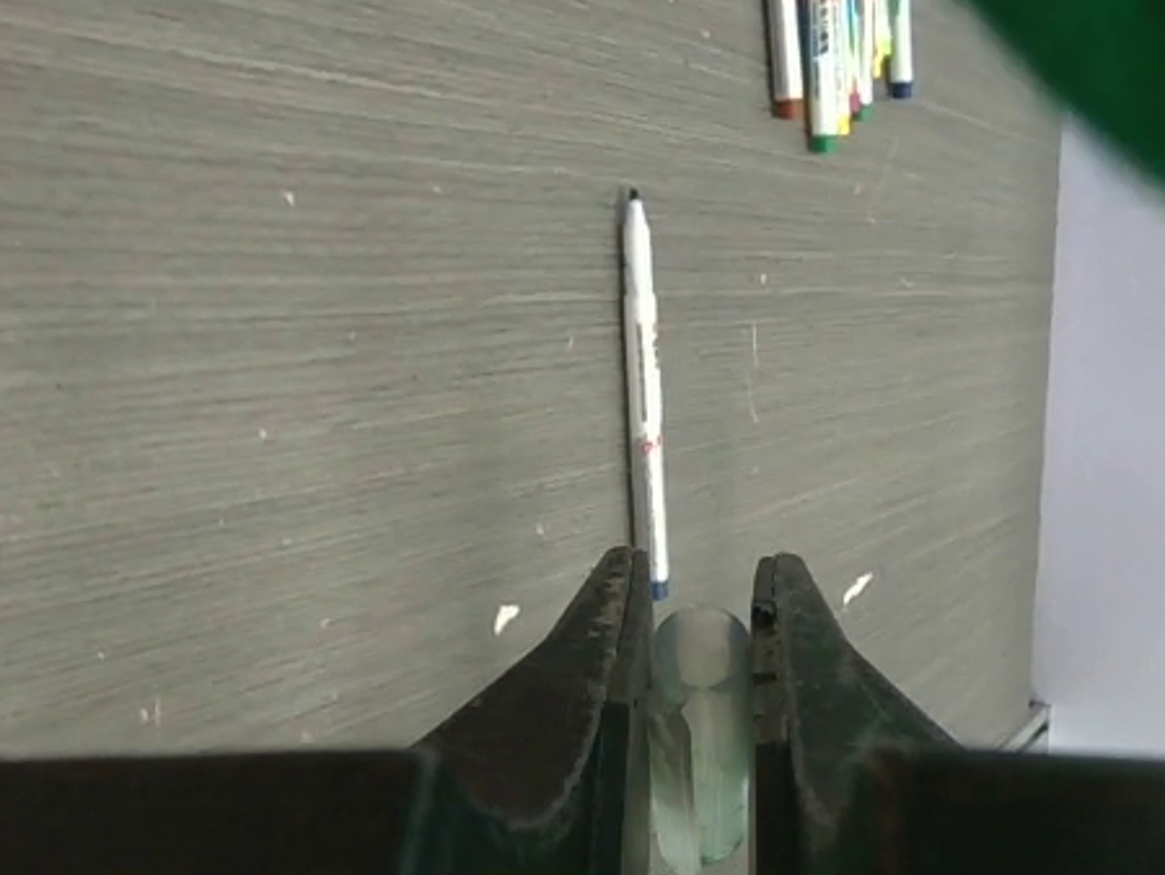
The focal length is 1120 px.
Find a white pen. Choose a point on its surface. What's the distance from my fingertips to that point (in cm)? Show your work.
Where the fingertips would meet: pixel (690, 574), depth ≈ 14.9 cm
White pen: pixel (643, 379), depth ≈ 35.3 cm
Forward = object depth − fingertip depth = 35.3 − 14.9 = 20.4 cm
Right of the fingertips ≈ -1.8 cm
Down from the fingertips ≈ -3.7 cm
Distance = √(forward² + right² + down²) = √(20.4² + (-1.8)² + (-3.7)²) = 20.8 cm
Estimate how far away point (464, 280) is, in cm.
29.4
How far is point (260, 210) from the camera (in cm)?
24.2
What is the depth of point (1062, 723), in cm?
78.4
